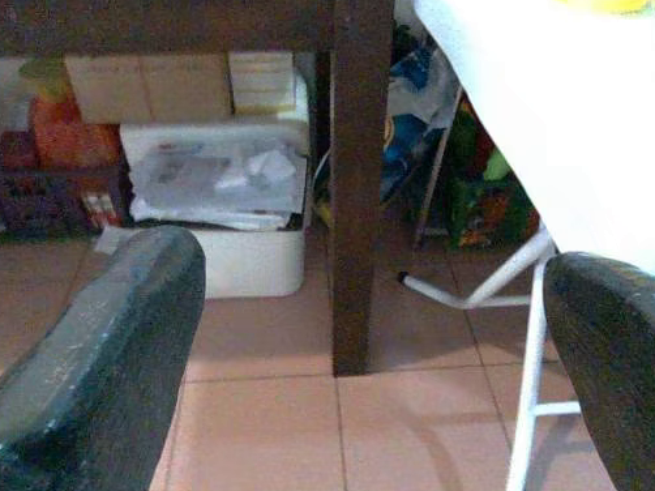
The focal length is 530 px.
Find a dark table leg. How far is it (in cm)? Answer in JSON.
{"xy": [362, 3], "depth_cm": 53.0}
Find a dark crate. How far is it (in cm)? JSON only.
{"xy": [34, 192], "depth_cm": 116.4}
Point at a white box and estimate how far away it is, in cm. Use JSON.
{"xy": [249, 261], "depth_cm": 102.9}
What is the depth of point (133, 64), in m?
0.999
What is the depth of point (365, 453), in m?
0.869
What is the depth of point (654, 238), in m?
0.192
